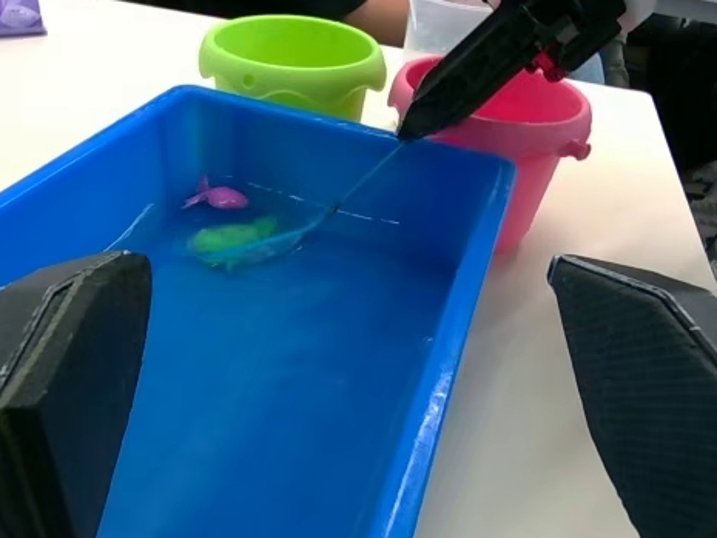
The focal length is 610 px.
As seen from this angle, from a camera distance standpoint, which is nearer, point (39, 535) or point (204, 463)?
point (39, 535)

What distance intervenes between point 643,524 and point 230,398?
194mm

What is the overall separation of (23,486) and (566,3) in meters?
0.281

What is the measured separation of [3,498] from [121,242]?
27.5cm

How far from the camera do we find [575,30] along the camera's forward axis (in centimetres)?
27.6

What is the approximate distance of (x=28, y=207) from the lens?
239mm

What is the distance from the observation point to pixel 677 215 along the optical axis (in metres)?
0.458

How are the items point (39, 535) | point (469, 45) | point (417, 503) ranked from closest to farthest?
point (39, 535)
point (417, 503)
point (469, 45)

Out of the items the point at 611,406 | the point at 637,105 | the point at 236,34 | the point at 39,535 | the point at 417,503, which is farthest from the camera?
the point at 637,105

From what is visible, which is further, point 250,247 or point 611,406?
point 250,247

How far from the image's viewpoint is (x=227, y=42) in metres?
0.390

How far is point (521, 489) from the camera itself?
0.237 m

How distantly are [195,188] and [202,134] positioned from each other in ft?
0.110

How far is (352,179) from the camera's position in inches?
13.00

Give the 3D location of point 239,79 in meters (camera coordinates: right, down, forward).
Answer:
(-0.066, -0.105, 0.338)

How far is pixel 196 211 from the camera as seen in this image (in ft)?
1.178

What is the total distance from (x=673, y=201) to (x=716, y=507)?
1.510 ft

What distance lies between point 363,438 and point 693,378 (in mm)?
184

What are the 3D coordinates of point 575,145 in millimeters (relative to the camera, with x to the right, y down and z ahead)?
(106, -60, 308)

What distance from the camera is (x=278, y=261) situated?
33.3 centimetres

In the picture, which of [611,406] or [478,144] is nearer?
[611,406]

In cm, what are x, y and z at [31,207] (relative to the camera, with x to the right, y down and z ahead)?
(-13.4, -2.5, 24.1)

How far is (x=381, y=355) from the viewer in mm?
281
